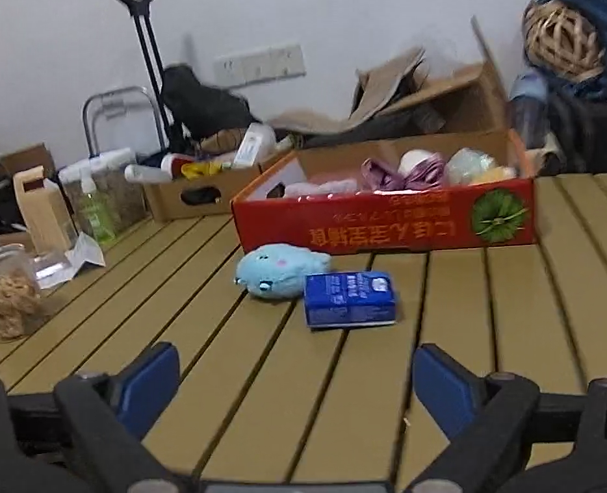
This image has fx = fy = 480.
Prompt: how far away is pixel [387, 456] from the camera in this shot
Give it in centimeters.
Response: 25.5

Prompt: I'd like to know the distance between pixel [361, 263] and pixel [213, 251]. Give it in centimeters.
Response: 20.4

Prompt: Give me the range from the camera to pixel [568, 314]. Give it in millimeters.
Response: 334

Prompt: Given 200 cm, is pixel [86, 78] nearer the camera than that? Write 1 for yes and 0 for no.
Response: 1

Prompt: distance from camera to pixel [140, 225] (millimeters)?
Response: 781

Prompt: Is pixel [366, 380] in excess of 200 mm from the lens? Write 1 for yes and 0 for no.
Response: 1

